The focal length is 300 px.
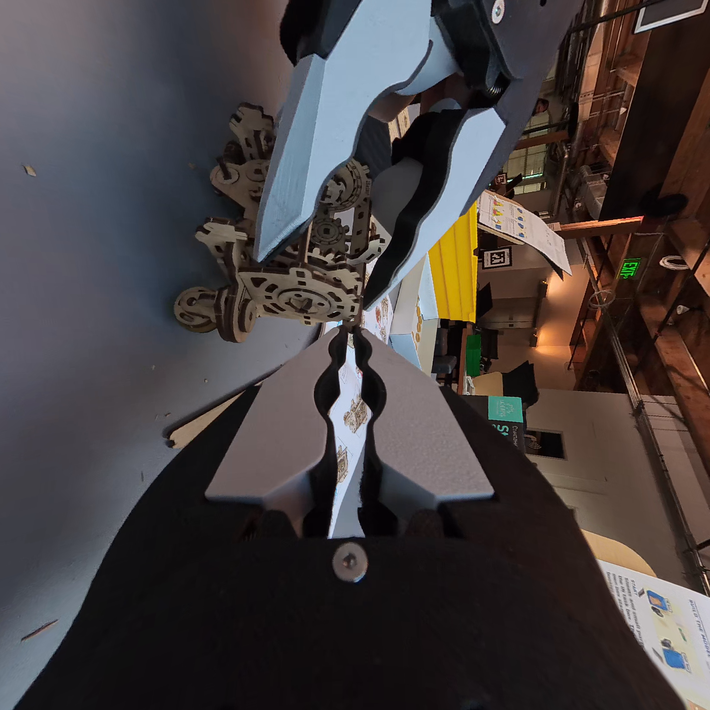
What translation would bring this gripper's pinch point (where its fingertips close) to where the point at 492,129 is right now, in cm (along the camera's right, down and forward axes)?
(6.1, -8.5, -2.4)

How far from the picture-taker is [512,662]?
4.0 cm

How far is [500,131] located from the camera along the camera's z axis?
5.19 inches

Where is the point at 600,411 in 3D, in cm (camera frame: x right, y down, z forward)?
(382.9, 87.9, 464.2)

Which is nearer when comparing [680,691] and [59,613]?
[59,613]

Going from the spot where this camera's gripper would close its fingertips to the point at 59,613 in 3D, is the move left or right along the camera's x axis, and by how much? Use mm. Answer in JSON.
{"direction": "left", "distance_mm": 97}

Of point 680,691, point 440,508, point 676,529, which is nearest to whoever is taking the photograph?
point 440,508

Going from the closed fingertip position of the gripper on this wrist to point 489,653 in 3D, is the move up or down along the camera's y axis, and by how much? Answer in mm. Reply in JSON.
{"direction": "down", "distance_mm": 54}

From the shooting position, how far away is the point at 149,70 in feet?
0.405

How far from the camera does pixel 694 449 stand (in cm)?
391.5

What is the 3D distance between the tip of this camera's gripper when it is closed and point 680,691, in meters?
0.539

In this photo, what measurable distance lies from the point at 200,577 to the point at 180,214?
0.145m

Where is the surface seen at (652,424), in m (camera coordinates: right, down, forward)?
(4.234, 0.993, 4.245)

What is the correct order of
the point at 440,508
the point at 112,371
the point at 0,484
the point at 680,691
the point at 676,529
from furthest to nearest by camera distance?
1. the point at 676,529
2. the point at 680,691
3. the point at 112,371
4. the point at 0,484
5. the point at 440,508

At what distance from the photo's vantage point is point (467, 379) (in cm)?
227.5

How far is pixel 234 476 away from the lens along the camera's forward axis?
0.225ft

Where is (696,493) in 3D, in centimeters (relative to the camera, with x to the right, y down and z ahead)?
(411.7, 167.4, 359.1)

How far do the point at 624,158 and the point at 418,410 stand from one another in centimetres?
591.3

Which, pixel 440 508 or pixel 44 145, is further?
pixel 44 145

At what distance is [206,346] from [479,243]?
14.368ft

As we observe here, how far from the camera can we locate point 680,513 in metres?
3.336

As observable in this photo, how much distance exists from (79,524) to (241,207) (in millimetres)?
135

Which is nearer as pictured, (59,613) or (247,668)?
(247,668)

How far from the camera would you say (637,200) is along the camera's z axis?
14.003ft

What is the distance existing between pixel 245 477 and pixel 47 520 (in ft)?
0.275

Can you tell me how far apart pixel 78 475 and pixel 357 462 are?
0.260 metres

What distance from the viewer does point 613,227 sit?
4431 millimetres
